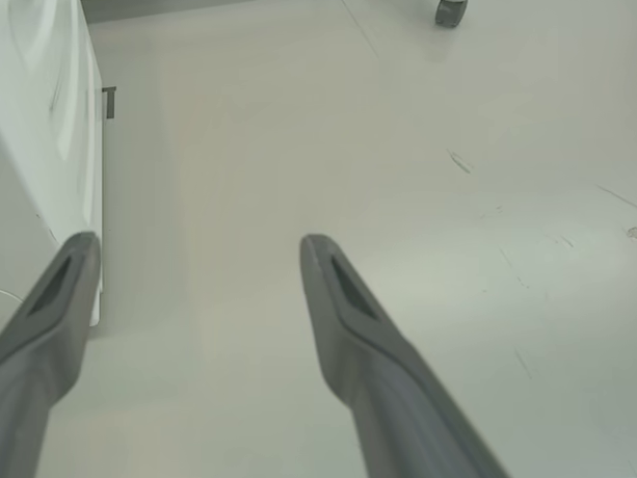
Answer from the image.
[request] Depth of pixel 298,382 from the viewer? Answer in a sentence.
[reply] The picture puts pixel 298,382 at a depth of 47.2cm.
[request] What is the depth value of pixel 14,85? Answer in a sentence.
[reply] The range from the camera to pixel 14,85 is 28.2cm.
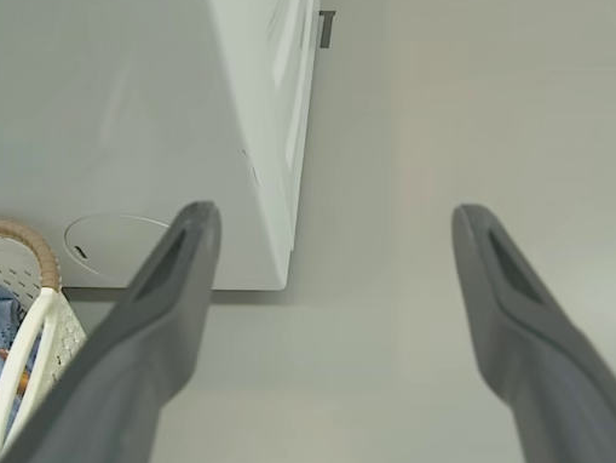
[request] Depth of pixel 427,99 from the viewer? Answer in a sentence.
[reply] The picture puts pixel 427,99 at a depth of 62.2cm.
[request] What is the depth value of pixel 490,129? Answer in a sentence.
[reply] The range from the camera to pixel 490,129 is 59.3cm.
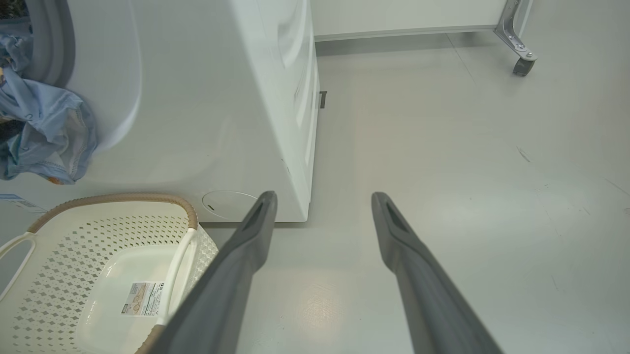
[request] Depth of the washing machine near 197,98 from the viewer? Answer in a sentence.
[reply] The picture puts the washing machine near 197,98 at a depth of 21.5cm.
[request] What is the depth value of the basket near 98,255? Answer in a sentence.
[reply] The range from the camera to the basket near 98,255 is 40.8cm.
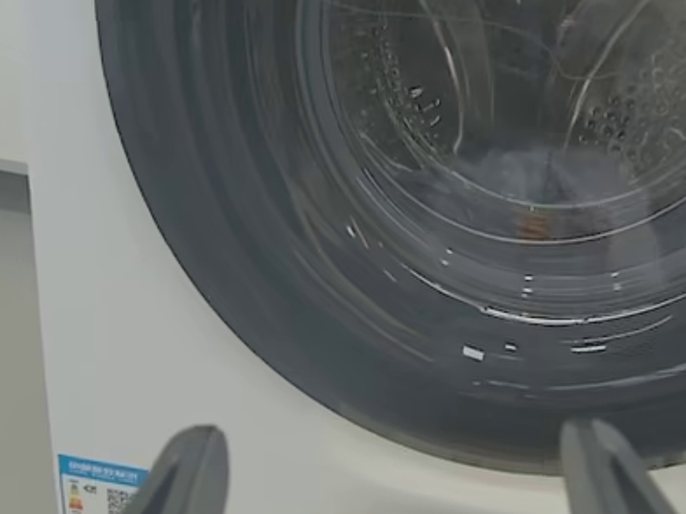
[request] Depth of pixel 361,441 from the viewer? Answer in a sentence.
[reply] The picture puts pixel 361,441 at a depth of 54.3cm.
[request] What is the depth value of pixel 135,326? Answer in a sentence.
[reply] The range from the camera to pixel 135,326 is 51.3cm.
